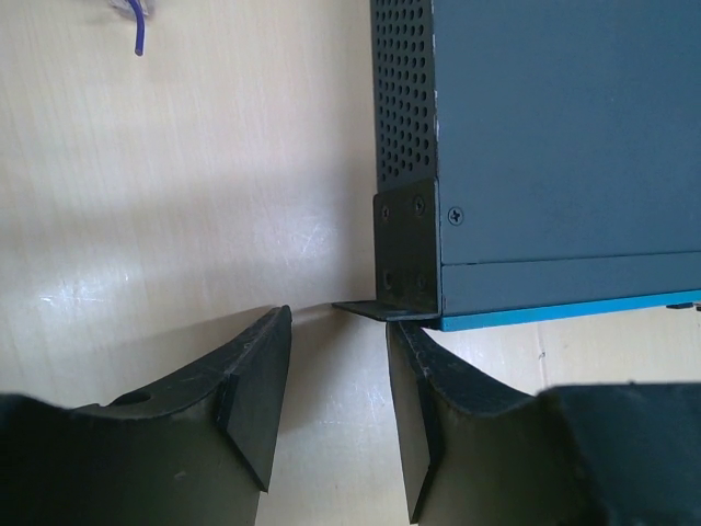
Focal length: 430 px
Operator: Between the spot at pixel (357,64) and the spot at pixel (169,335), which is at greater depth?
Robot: The spot at pixel (357,64)
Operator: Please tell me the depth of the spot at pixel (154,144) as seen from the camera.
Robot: Approx. 13.6 centimetres
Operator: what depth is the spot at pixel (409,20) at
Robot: Approx. 14.3 centimetres
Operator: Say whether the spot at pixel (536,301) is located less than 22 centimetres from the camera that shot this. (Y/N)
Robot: Y
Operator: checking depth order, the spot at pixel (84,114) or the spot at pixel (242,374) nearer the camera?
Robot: The spot at pixel (242,374)
